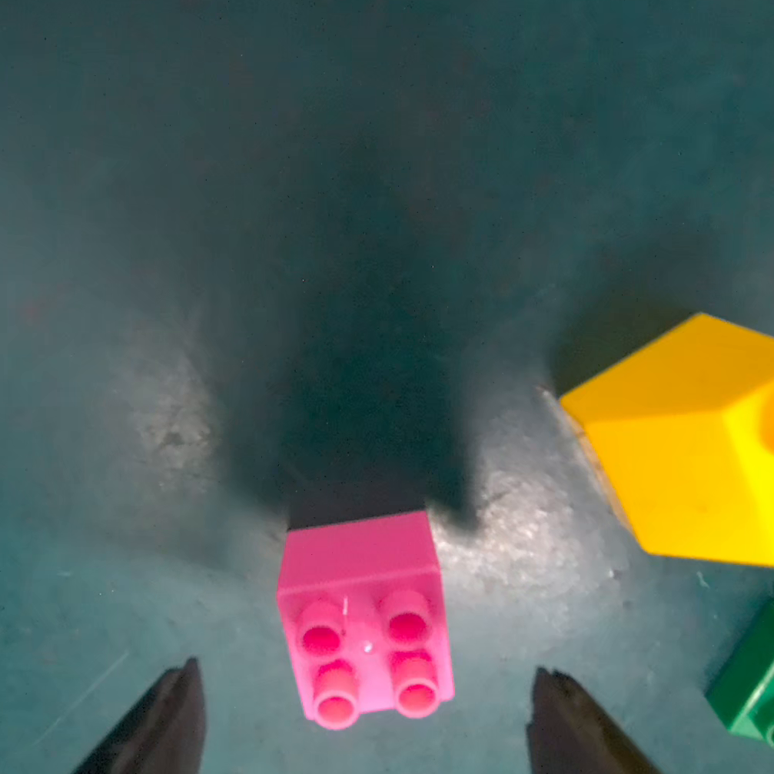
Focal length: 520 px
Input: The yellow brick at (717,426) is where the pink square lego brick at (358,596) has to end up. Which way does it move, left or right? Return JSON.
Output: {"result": "right"}
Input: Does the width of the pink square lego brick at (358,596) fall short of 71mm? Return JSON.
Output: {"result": true}
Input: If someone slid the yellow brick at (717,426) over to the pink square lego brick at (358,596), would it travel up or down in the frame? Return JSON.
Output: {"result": "down"}
